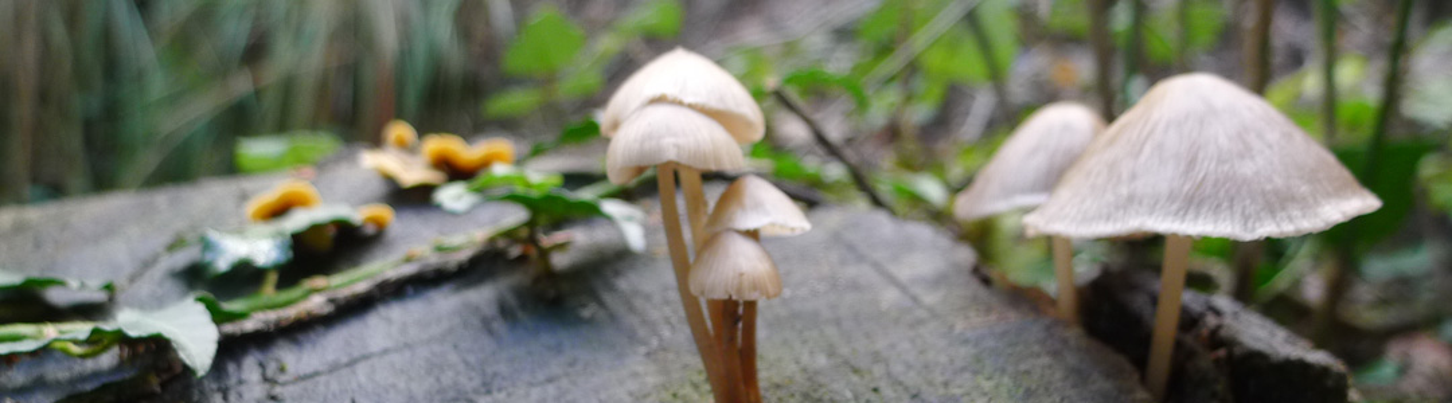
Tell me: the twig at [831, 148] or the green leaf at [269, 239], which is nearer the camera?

That's the green leaf.

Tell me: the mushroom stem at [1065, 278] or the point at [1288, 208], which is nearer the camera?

That's the point at [1288, 208].

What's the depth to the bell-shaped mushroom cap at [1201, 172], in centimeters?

I'd estimate 7.9cm.

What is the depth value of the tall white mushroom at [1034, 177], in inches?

The depth is 3.9in.

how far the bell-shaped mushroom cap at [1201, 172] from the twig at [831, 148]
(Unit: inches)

My estimate is 2.1in.

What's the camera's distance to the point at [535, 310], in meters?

The camera is 0.098m from the point at [535, 310].

